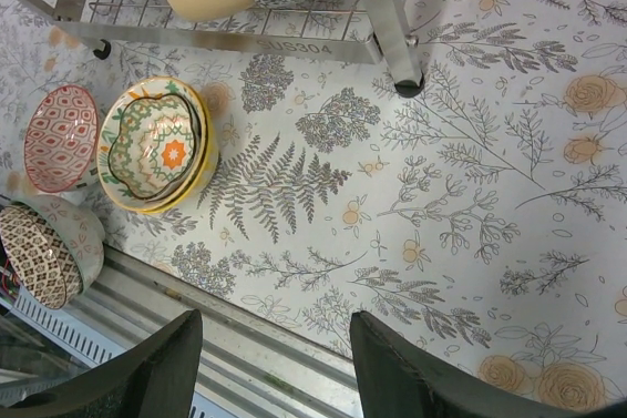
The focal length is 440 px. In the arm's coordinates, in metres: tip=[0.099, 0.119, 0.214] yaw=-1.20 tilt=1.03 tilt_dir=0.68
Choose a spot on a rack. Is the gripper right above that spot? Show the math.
Rack: pixel (355, 22)
Where the gripper would land: (401, 290)
Error right in the image ~ -0.034 m
Error up in the image ~ 0.234 m
Image right, in the arm's axes = (cos(yaw), sin(yaw)) = (cos(-1.20), sin(-1.20)) = (0.362, -0.932)
Image up, in the arm's axes = (-sin(yaw), cos(yaw)) = (0.932, 0.362)
Move = error right * image right + error up * image up = -0.034 * (0.362, -0.932) + 0.234 * (0.932, 0.362) = (0.206, 0.116) m
Target = tip + move = (0.099, 0.119) + (0.206, 0.116) = (0.305, 0.235) m
Distance to move = sqrt(0.206**2 + 0.116**2) = 0.236 m
Lined up (within 0.02 m)? 0.236 >= 0.02, so no
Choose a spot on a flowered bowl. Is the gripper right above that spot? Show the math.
Flowered bowl: pixel (153, 152)
Where the gripper would land: (401, 290)
Error right in the image ~ -0.229 m
Error up in the image ~ 0.134 m
Image right, in the arm's axes = (cos(yaw), sin(yaw)) = (cos(-1.20), sin(-1.20)) = (0.362, -0.932)
Image up, in the arm's axes = (-sin(yaw), cos(yaw)) = (0.932, 0.362)
Move = error right * image right + error up * image up = -0.229 * (0.362, -0.932) + 0.134 * (0.932, 0.362) = (0.042, 0.262) m
Target = tip + move = (0.099, 0.119) + (0.042, 0.262) = (0.141, 0.381) m
Distance to move = sqrt(0.042**2 + 0.262**2) = 0.265 m
Lined up (within 0.02 m)? 0.265 >= 0.02, so no
